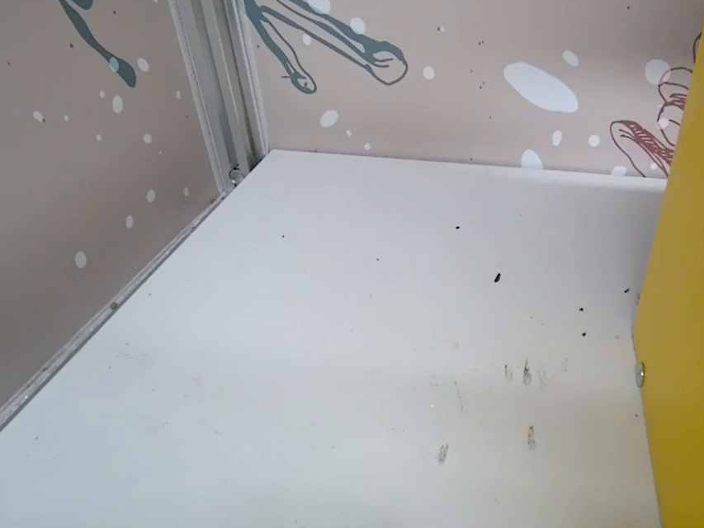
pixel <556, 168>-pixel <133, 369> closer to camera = pixel <133, 369>
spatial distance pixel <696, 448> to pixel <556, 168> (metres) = 0.339
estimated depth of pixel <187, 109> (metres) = 0.497
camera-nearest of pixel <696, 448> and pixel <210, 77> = pixel <696, 448>
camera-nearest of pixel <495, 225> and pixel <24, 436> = pixel <24, 436>
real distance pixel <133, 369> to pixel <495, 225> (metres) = 0.232
